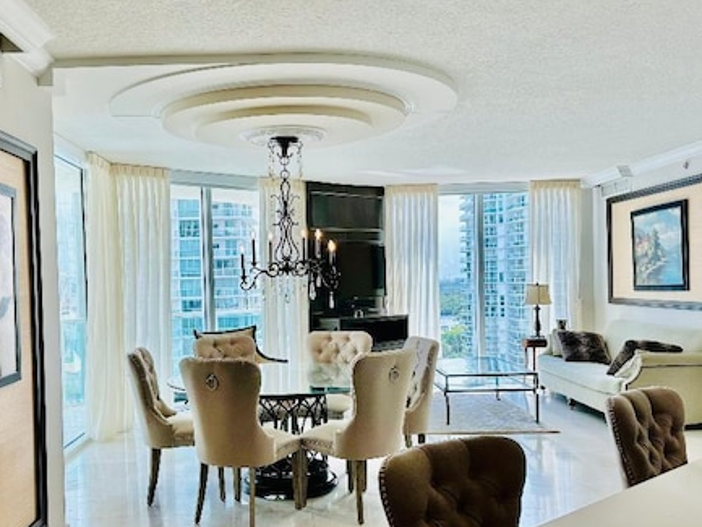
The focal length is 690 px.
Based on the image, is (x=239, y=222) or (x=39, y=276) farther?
(x=239, y=222)

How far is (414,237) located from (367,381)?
16.9ft

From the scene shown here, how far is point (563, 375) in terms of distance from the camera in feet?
24.6

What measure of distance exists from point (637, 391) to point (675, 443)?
218mm

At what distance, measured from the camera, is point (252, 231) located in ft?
25.6

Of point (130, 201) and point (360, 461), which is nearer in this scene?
point (360, 461)

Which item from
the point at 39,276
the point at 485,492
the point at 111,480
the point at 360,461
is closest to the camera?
the point at 485,492

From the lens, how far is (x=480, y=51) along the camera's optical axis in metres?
3.63

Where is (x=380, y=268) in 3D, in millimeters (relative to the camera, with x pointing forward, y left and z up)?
(8935, -363, -68)

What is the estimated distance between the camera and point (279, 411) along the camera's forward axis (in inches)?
182

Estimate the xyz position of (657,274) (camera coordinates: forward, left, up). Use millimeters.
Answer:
(7615, -3232, -132)

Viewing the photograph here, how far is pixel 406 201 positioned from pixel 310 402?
475 cm

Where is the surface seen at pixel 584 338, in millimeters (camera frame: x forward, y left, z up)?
(7907, -2591, -843)

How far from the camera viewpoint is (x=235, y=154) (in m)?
6.34

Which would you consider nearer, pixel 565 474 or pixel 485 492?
pixel 485 492

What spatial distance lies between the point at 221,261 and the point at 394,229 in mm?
2459

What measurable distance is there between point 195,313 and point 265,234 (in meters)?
1.23

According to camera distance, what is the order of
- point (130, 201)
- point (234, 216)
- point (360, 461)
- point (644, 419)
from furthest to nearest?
point (234, 216) > point (130, 201) > point (360, 461) > point (644, 419)

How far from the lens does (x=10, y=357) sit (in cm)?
287

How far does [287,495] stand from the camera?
445cm

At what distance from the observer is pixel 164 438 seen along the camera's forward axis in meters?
4.34

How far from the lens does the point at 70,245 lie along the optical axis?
591cm

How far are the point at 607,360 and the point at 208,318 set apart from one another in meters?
4.41
